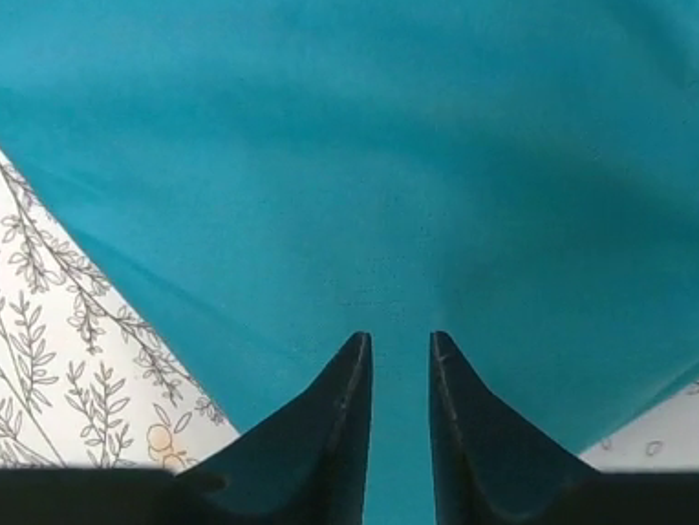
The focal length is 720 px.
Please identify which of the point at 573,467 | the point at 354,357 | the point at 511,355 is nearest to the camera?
the point at 573,467

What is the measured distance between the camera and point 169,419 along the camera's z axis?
237mm

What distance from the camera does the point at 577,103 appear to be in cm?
17.2

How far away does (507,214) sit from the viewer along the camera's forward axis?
18.5cm

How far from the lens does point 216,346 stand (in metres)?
0.219

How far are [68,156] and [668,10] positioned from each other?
170 millimetres

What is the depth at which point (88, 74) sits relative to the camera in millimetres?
210

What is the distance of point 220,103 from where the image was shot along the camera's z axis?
200 millimetres

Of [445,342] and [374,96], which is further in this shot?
[374,96]

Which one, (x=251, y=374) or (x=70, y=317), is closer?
(x=251, y=374)

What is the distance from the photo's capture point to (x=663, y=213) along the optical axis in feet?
0.567

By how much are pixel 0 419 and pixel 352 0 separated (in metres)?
0.186

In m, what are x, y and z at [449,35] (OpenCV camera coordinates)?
(0.025, -0.057, 0.179)

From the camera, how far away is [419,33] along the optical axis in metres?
0.181

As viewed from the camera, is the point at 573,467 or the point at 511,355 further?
the point at 511,355

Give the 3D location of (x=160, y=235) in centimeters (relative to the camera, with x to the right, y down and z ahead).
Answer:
(-5.5, -0.8, 21.6)

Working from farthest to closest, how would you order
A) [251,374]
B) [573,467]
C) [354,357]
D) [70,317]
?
[70,317]
[251,374]
[354,357]
[573,467]

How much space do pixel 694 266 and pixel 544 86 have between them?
59 millimetres

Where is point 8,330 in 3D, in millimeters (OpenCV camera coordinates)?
(-113, 22, 248)

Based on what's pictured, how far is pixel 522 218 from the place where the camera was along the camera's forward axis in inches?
7.25

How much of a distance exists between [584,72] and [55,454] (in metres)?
0.210

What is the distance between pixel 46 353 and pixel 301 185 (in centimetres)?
11.1

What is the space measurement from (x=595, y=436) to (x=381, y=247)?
0.077 m
